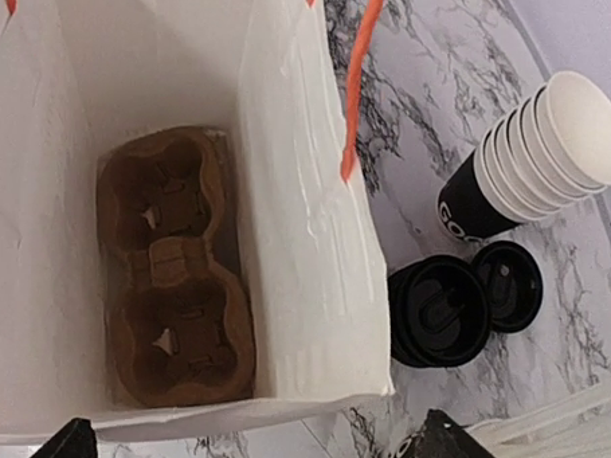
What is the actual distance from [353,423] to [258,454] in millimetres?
84

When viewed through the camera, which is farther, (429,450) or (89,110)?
(89,110)

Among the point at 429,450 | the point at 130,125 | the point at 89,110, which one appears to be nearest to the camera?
the point at 429,450

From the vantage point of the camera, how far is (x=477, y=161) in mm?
362

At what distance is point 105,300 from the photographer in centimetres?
32.6

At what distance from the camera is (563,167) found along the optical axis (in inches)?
10.99

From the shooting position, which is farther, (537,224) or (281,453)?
(537,224)

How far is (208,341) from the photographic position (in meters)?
0.35

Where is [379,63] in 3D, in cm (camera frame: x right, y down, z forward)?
(8.7, -18.7, 50.4)

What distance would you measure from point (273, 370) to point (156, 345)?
0.419 feet

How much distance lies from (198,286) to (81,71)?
173mm

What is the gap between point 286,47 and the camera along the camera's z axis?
188 mm

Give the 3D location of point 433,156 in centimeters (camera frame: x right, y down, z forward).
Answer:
(13.6, -7.5, 47.6)

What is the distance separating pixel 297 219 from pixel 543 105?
0.21m

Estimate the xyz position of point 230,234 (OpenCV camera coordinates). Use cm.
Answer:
(-5.5, 0.4, 33.7)

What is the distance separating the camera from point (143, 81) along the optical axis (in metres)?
0.28

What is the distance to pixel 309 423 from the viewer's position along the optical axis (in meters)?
0.36

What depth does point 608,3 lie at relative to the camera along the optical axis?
0.46m

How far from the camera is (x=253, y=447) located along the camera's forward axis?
1.125 feet

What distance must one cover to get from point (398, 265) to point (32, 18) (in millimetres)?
355

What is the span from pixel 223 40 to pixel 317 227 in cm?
15.5

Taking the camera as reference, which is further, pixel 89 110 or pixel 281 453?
pixel 281 453

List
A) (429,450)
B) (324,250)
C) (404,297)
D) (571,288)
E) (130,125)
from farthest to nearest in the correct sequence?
(571,288), (404,297), (130,125), (324,250), (429,450)
